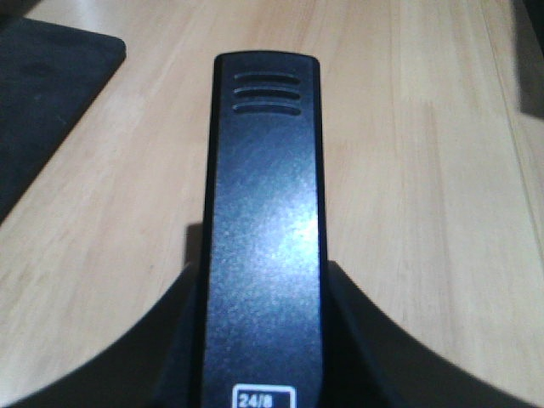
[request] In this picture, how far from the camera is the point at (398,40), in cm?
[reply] The depth is 33.6 cm.
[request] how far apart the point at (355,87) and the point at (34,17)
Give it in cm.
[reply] Around 23.7 cm, point to point.
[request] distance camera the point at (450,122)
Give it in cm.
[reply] About 27.1 cm.
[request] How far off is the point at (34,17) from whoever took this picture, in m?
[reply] 0.309 m or so.
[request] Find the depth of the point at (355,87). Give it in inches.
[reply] It's about 11.5 in away.
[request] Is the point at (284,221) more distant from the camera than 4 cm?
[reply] Yep
